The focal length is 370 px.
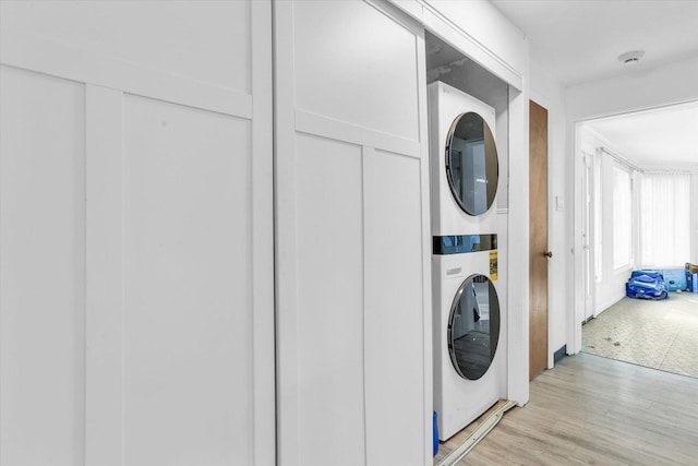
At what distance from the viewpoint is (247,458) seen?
1008 mm

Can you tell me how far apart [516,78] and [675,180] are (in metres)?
7.08

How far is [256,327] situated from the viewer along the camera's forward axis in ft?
3.37

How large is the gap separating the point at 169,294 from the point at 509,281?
7.18ft

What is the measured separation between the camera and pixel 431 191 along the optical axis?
1998 millimetres

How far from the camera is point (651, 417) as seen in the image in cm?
231

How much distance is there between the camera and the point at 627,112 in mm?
3207

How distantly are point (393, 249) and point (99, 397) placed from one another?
105 centimetres

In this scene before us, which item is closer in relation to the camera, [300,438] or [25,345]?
[25,345]

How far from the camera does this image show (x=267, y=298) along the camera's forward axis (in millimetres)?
1057

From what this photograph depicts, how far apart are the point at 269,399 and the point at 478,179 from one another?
174 cm

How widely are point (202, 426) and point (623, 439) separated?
232cm

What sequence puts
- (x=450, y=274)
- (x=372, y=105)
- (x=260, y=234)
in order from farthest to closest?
1. (x=450, y=274)
2. (x=372, y=105)
3. (x=260, y=234)

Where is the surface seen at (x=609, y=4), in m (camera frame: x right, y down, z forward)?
(1.54, -1.35, 2.19)

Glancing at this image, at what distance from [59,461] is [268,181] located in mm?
761

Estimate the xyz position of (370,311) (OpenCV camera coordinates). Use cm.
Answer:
(8, 29, 139)

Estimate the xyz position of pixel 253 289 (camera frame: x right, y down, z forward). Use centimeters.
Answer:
(-26, 16, 102)

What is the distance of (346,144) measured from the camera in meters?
1.30

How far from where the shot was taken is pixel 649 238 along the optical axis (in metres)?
7.11

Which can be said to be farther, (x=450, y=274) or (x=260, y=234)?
(x=450, y=274)

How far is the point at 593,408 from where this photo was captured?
2.42m

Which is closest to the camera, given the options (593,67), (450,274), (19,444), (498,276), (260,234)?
(19,444)

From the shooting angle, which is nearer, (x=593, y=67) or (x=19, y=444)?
(x=19, y=444)
